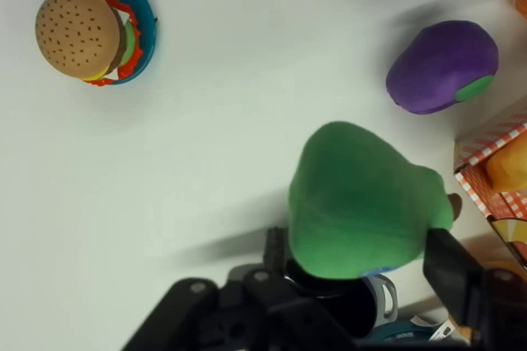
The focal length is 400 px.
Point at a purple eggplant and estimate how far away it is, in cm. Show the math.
Pixel: (441, 66)
Endpoints: (426, 27), (455, 103)
Apparent size = √((455 - 426)² + (103 - 27)²) = 81 px
Physical size ≈ 6.5 cm
Distance = focal length × physical size / apparent size = 400 × 6.5 / 81 = 32.1 cm
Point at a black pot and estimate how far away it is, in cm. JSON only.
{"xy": [356, 314], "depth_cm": 37.3}
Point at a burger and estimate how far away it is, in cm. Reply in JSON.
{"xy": [79, 38], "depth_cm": 31.8}
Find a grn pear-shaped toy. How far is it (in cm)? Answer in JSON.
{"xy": [359, 198], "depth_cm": 14.5}
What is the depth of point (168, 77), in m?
0.385
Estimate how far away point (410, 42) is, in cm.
36.1
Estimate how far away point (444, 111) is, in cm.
38.2
